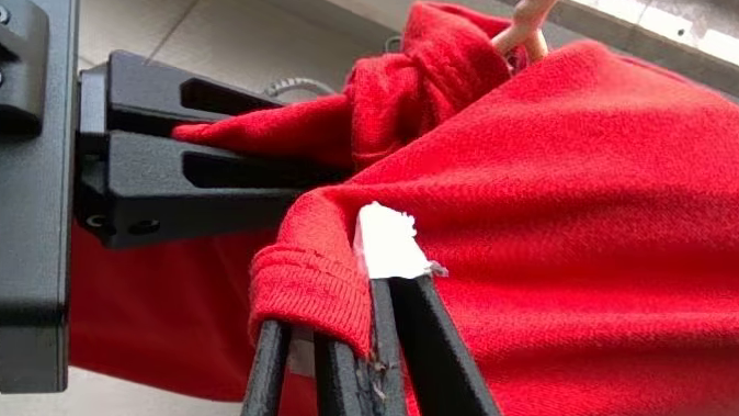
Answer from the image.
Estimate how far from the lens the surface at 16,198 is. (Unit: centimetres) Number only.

13.9

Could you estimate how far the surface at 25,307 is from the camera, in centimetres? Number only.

12.8

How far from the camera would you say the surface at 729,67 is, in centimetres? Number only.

79.8

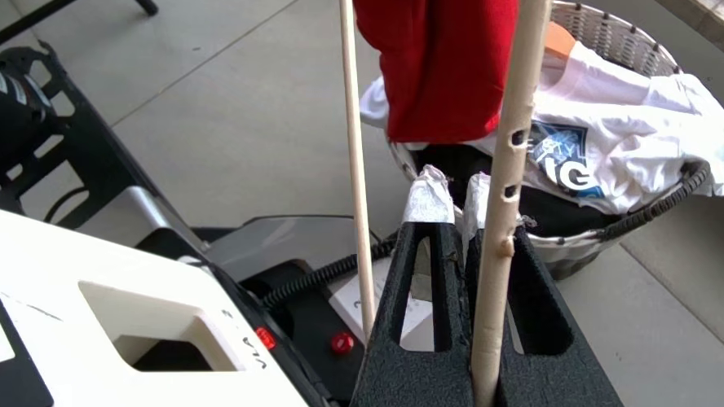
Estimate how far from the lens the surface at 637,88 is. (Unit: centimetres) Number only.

61.6

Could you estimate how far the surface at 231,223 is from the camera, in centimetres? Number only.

102.9

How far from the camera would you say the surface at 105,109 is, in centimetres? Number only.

117.4

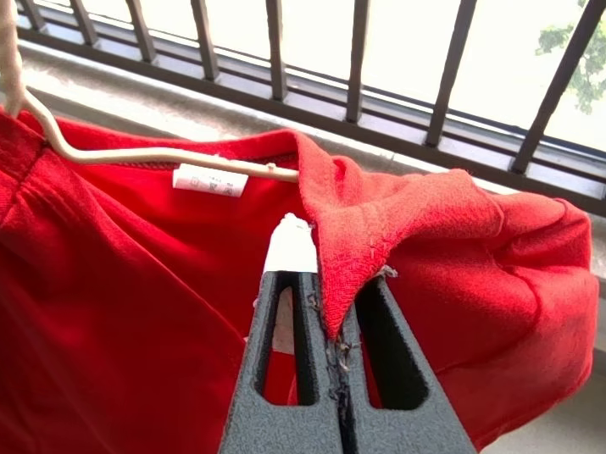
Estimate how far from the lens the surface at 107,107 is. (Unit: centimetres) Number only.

99.7

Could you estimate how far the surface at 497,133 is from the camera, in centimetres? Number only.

85.7

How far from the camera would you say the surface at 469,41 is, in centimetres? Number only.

75.1

